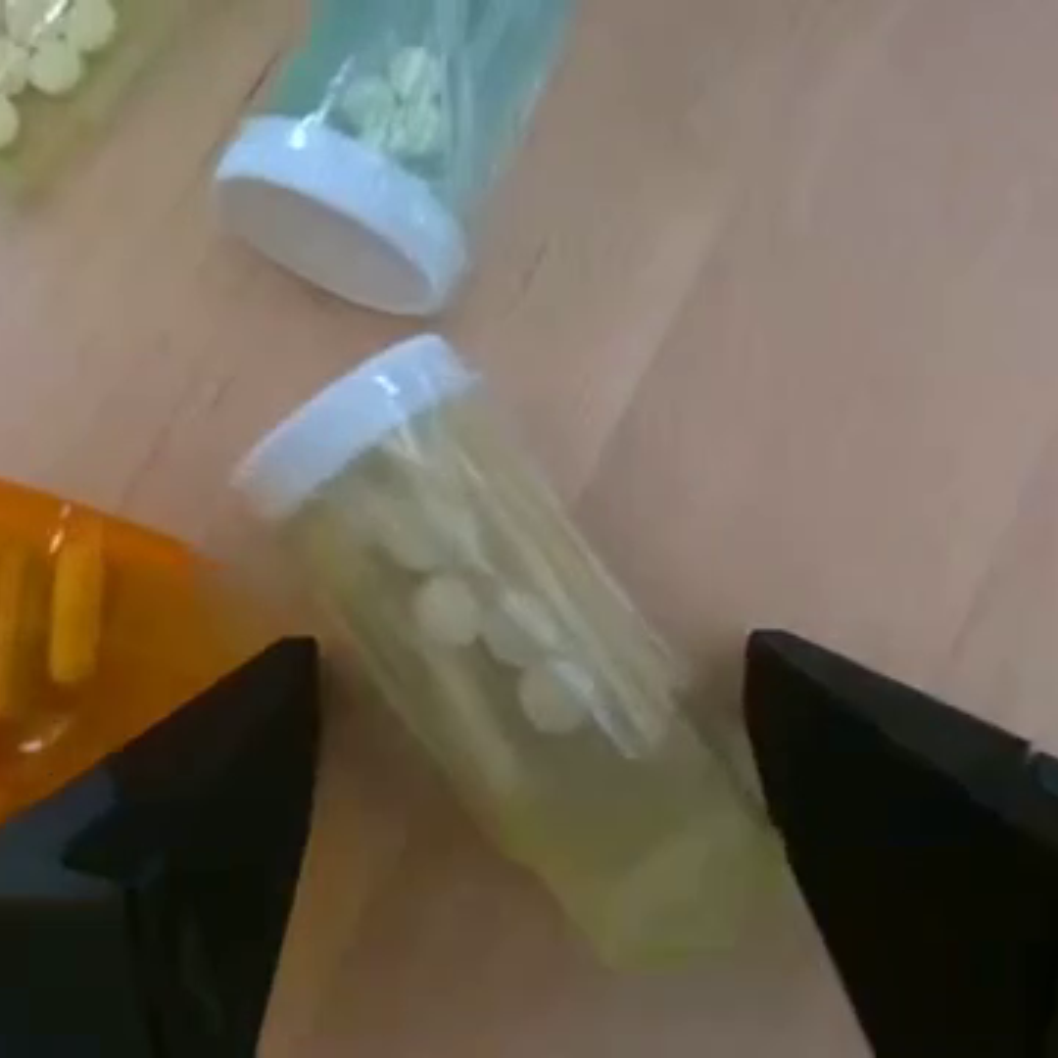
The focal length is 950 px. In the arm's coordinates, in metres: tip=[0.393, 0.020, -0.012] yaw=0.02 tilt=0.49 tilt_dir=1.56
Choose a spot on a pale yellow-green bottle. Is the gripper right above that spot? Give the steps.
Pale yellow-green bottle: pixel (498, 648)
Spot straight below the gripper: (542, 693)
Error right in the picture ≈ -0.006 m
Error up in the picture ≈ 0.005 m
Picture right, in the arm's axes = (cos(yaw), sin(yaw)) = (cos(0.02), sin(0.02)) = (1.000, 0.020)
Picture up, in the arm's axes = (-sin(yaw), cos(yaw)) = (-0.020, 1.000)
Move = error right × picture right + error up × picture up = -0.006 × (1.000, 0.020) + 0.005 × (-0.020, 1.000) = (-0.006, 0.005) m
Target = tip + move = (0.393, 0.020) + (-0.006, 0.005) = (0.387, 0.025) m
Distance to move = √((-0.006)² + 0.005²) = 0.008 m
Lined up (within 0.02 m)? 0.008 < 0.02, so yes
